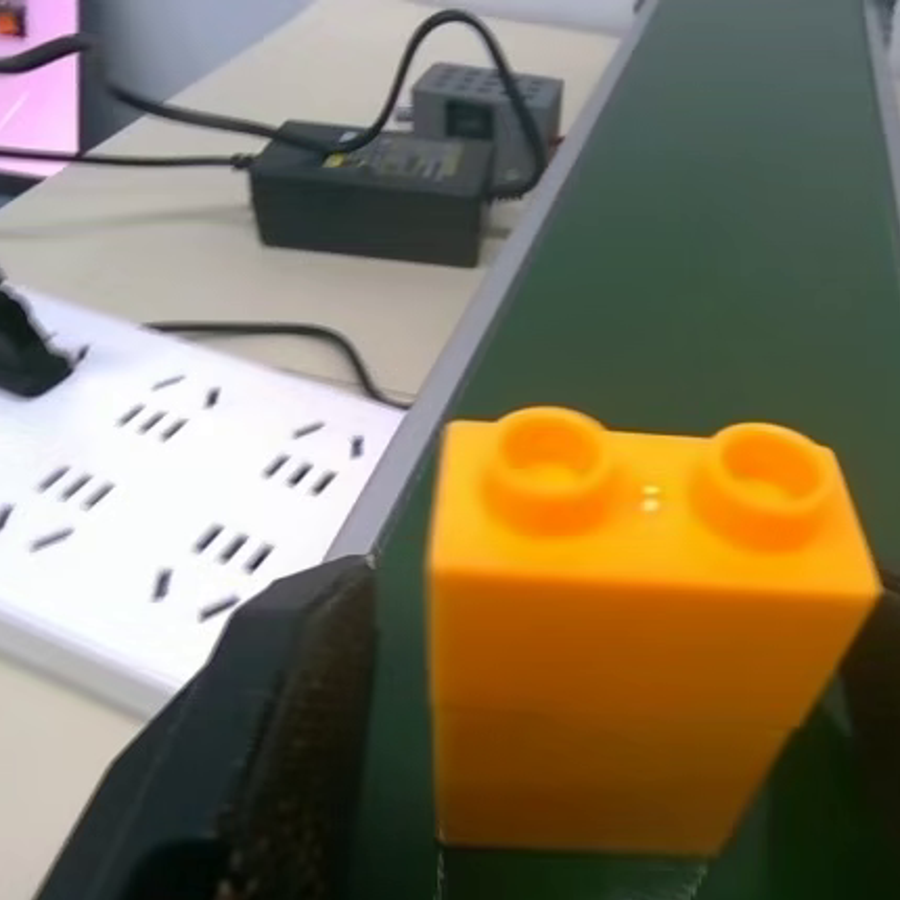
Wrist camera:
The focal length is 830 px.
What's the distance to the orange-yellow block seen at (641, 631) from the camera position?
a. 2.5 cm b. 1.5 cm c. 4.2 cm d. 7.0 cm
d

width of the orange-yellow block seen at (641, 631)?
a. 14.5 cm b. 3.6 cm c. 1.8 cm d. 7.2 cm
b

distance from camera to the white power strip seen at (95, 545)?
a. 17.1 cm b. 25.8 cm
a

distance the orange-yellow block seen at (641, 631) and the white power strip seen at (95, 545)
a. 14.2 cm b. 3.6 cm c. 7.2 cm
a

